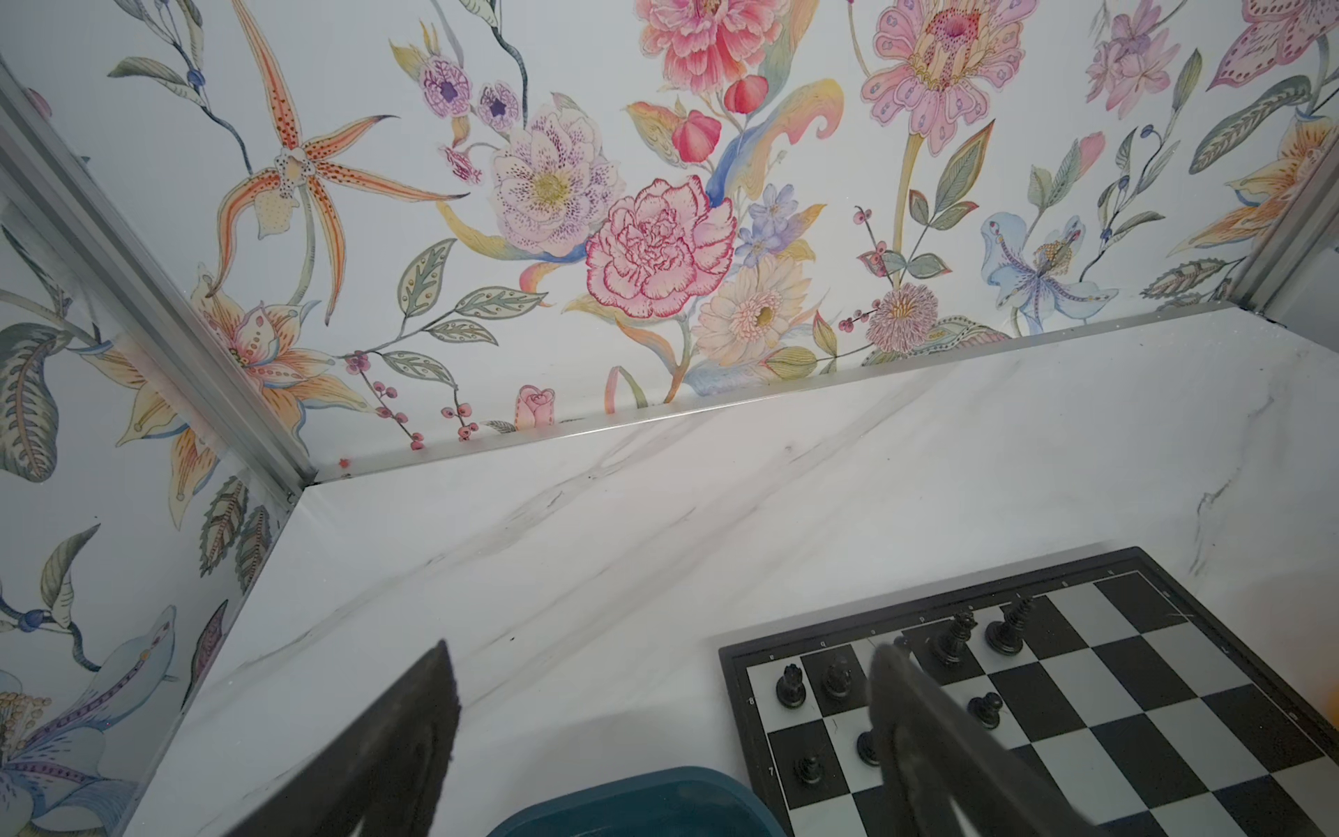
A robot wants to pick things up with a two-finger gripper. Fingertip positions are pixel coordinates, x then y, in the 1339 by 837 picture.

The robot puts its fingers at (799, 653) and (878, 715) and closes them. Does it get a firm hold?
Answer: Yes

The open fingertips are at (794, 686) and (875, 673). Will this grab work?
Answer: No

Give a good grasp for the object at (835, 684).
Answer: [[827, 643], [845, 723]]

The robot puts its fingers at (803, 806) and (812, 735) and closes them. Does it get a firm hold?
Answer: Yes

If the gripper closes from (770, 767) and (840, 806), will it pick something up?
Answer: No

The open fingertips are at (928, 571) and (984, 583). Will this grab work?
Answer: No

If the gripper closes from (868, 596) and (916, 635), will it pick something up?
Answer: No

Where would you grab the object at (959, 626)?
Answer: [[923, 625], [981, 666]]

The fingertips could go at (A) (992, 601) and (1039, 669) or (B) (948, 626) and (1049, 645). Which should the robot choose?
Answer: A

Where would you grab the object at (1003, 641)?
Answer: [[978, 614], [1036, 658]]

